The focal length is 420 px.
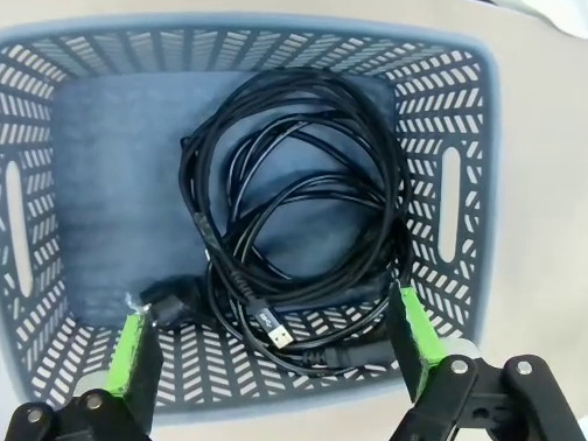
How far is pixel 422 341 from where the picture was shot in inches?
4.47

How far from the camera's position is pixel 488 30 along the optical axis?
36.8cm

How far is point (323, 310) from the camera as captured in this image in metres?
0.366

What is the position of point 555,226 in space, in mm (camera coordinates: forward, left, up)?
(438, -312, -10)

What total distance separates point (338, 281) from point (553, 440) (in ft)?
0.937

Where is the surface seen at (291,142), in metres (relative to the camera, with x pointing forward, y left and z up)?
(0.337, 0.002, 0.062)

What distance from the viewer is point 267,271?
1.143 feet

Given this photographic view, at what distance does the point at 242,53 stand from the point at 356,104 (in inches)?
4.64

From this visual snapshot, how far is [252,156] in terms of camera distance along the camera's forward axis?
32.5 cm

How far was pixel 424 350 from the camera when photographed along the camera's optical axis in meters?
0.109

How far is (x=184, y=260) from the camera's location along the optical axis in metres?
0.334

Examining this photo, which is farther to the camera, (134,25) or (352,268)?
(352,268)

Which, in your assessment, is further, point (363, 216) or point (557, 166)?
point (557, 166)

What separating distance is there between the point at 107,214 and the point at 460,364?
28.7 centimetres

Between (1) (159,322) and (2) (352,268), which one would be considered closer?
(1) (159,322)

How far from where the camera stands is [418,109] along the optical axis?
321 mm

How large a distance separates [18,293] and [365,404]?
0.343 m

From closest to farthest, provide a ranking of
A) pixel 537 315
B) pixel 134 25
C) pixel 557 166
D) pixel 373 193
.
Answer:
pixel 134 25, pixel 373 193, pixel 557 166, pixel 537 315

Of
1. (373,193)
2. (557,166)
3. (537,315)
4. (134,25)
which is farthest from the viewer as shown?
(537,315)

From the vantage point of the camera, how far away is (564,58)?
401 millimetres

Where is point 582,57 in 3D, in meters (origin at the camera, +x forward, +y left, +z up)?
(0.409, -0.358, 0.196)

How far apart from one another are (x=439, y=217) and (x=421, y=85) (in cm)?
10.3

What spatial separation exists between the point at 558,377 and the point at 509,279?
228mm
